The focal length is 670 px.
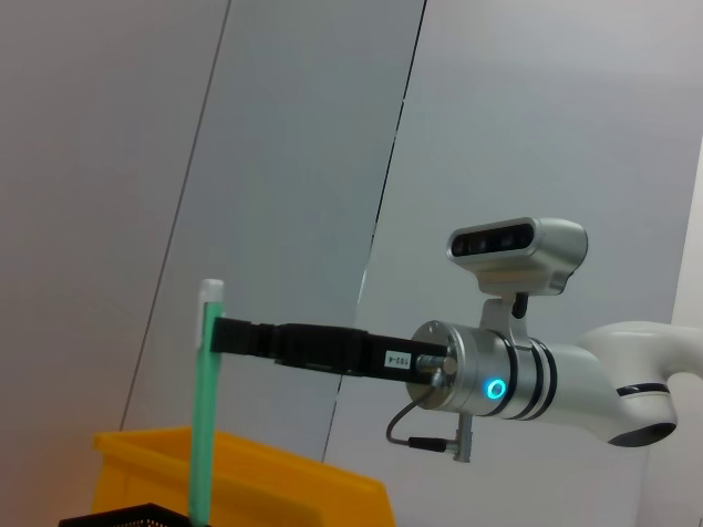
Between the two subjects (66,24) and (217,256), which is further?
(217,256)

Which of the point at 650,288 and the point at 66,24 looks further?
the point at 650,288

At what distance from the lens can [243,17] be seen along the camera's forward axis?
66.3 cm

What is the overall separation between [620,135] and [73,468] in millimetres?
736

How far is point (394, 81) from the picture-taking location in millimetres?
973

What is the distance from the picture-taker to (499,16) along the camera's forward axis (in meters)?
0.970

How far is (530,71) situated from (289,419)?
1.871ft

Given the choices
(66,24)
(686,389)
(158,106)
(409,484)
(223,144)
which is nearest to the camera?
(66,24)

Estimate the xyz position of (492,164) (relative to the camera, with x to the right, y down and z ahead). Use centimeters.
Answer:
(19.3, -13.7, 93.4)

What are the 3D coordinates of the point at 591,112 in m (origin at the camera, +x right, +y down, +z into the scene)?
(0.315, -0.198, 0.896)

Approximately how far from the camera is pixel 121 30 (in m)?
0.536

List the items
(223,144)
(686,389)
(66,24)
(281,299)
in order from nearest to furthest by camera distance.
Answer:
(66,24), (223,144), (281,299), (686,389)

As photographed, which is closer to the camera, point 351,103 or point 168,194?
point 168,194

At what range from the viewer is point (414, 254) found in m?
0.953

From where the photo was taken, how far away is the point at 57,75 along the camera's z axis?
1.599 ft

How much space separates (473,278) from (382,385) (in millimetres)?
194

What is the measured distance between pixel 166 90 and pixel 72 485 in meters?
0.340

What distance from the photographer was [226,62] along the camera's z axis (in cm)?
65.0

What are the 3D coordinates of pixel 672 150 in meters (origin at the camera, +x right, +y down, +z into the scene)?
(0.398, -0.141, 0.850)

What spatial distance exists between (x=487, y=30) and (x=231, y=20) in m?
0.457

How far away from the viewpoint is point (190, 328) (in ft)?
2.149

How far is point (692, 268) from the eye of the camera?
222.9cm

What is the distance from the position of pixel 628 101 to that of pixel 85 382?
0.728 metres
